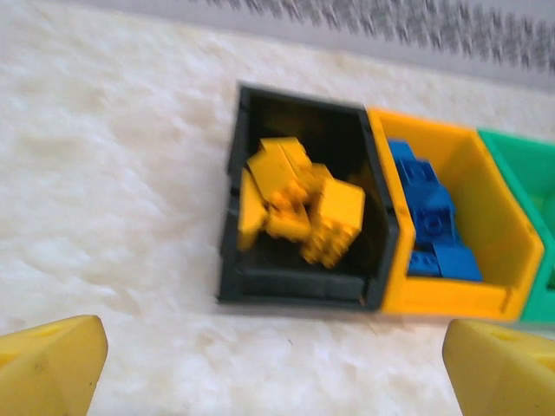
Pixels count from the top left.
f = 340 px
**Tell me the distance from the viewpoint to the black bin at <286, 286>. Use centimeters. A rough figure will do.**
24 centimeters

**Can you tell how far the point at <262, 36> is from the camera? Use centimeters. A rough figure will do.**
51 centimeters

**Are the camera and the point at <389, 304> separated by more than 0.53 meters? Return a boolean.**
false

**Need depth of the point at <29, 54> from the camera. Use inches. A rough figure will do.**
15 inches

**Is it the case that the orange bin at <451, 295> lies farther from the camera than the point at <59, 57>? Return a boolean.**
false

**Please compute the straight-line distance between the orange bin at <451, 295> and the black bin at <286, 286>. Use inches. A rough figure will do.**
5 inches

